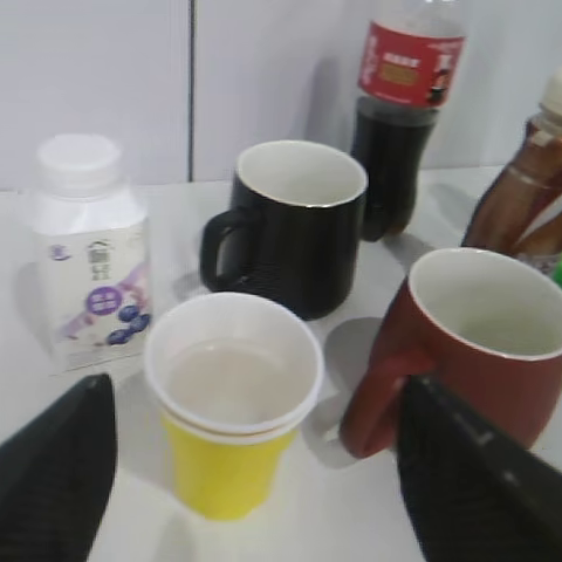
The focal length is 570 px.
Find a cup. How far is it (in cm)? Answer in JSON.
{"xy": [287, 231], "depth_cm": 33.1}
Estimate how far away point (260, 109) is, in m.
0.481
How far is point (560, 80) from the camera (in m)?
0.304
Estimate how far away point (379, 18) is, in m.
0.372
